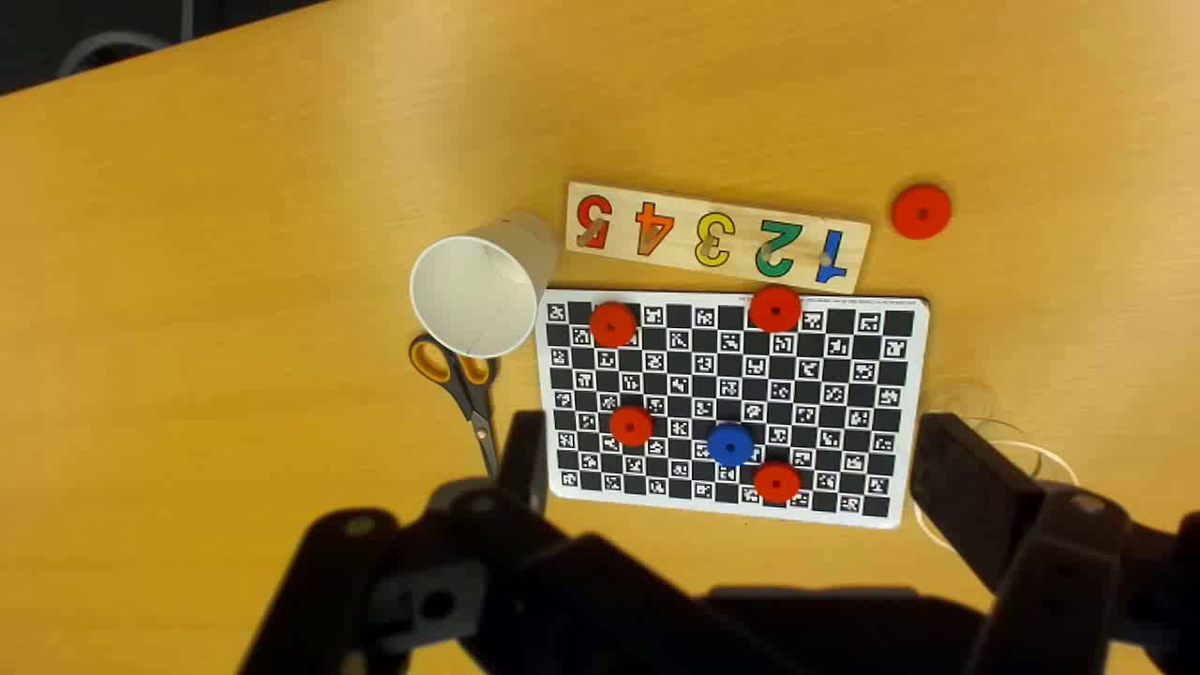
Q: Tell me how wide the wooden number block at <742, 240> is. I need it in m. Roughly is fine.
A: about 0.05 metres
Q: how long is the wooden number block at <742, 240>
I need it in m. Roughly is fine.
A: about 0.22 metres
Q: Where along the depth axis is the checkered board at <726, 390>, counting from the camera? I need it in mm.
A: about 553 millimetres
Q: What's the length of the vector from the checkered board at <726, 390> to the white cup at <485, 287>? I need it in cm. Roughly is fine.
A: about 21 centimetres
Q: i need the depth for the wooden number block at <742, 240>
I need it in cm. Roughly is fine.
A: about 50 centimetres
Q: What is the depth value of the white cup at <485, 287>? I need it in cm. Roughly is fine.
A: about 53 centimetres
